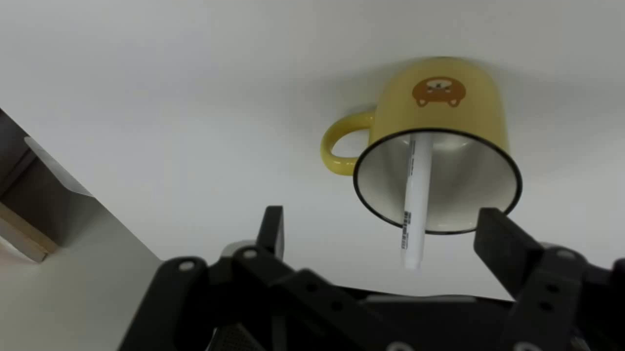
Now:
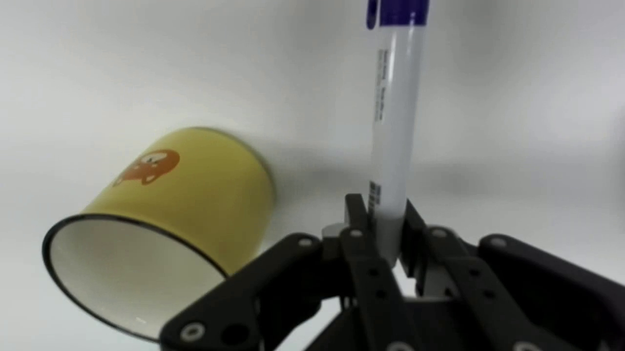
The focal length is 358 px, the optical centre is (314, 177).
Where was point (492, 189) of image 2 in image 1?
out of view
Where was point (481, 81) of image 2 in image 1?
out of view
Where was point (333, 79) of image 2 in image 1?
[565, 23]
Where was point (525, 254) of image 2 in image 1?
on the gripper
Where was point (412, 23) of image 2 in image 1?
out of view
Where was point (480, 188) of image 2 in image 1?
out of view
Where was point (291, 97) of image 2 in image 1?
[517, 36]
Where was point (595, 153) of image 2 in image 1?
out of view
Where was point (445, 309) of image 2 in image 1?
on the gripper
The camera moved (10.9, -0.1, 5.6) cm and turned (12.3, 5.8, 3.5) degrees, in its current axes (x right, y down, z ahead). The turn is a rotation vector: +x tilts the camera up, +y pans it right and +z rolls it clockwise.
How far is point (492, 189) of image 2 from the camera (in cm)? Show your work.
Match in image 1: out of view, so can't triangulate
Depth by eye ≈ 20.6 cm
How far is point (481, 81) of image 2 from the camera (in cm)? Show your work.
Match in image 1: out of view, so can't triangulate
Depth by eye ≈ 17.0 cm
